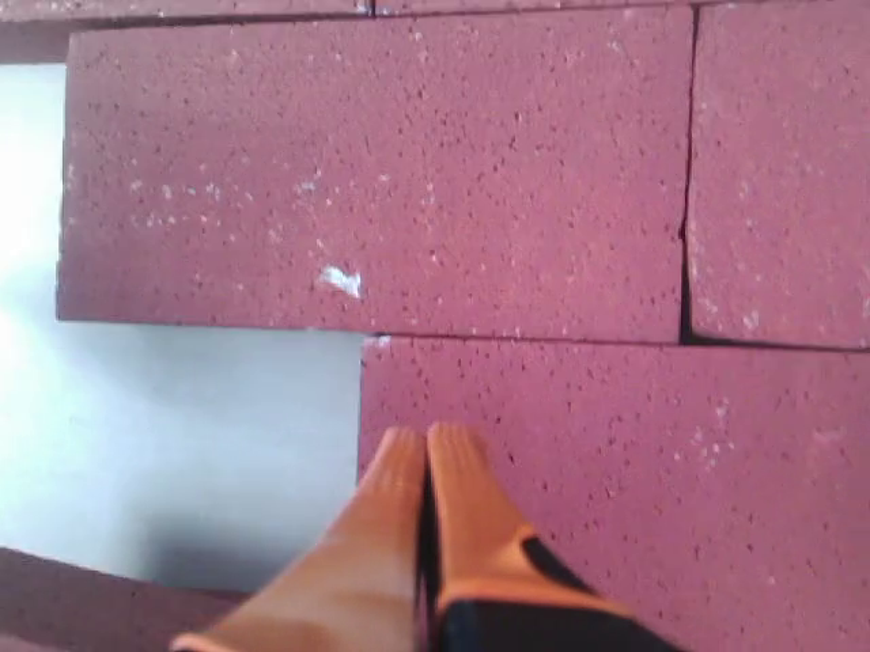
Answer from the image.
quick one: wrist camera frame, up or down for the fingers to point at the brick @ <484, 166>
Up

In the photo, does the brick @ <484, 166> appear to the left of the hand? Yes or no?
No

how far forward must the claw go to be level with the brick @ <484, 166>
141 millimetres

